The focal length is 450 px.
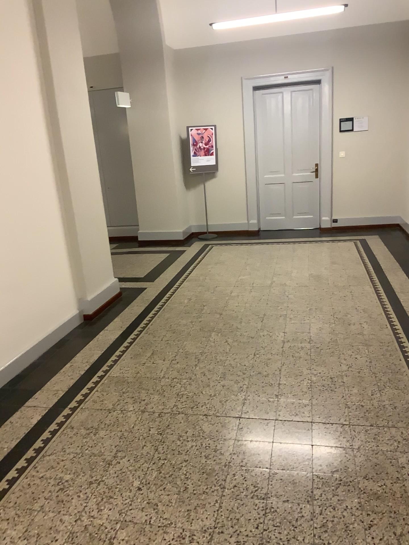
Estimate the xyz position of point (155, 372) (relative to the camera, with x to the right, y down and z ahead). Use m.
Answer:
(-0.34, 0.75, 3.20)

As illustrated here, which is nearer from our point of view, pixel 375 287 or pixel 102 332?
pixel 102 332

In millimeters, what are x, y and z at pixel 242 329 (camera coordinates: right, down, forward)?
(329, 532, 3793)

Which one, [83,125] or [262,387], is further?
[83,125]

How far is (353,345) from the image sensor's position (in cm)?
337

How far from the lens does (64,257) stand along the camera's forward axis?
159 inches

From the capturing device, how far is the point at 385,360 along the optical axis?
3.11 m

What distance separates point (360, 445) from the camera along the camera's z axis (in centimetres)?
229

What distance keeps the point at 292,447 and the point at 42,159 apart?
2.91 m

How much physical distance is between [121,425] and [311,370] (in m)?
1.30

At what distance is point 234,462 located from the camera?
7.37 ft

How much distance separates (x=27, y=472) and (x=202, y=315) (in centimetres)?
216

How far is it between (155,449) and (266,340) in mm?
1448

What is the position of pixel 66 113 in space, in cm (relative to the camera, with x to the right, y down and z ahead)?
(-123, -137, 405)

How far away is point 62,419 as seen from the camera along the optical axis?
2.70 meters

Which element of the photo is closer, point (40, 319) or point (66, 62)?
point (40, 319)

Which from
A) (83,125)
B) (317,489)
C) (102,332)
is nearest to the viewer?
(317,489)

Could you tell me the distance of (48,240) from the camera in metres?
3.82

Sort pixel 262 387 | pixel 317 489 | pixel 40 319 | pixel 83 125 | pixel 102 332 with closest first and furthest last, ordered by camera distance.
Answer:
1. pixel 317 489
2. pixel 262 387
3. pixel 40 319
4. pixel 102 332
5. pixel 83 125

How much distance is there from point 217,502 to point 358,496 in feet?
2.03

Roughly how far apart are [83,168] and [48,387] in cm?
210

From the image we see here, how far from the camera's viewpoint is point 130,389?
9.82 feet

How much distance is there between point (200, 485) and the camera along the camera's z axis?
2117 millimetres
